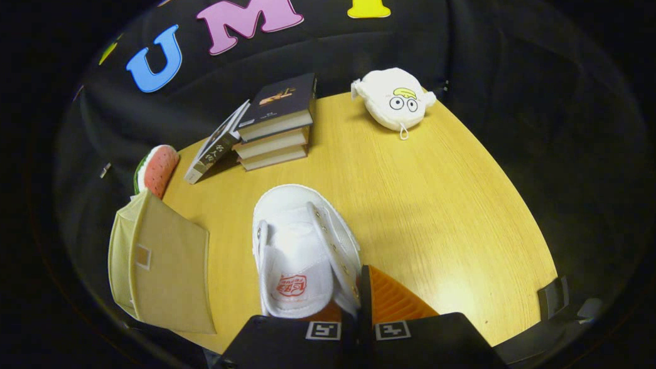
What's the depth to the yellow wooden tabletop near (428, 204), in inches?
11
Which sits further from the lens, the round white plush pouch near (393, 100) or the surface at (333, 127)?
surface at (333, 127)
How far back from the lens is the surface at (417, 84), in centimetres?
38
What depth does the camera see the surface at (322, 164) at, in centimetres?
42
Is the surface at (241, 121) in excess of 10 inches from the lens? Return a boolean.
true
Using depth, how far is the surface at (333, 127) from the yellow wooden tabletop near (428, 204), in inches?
13
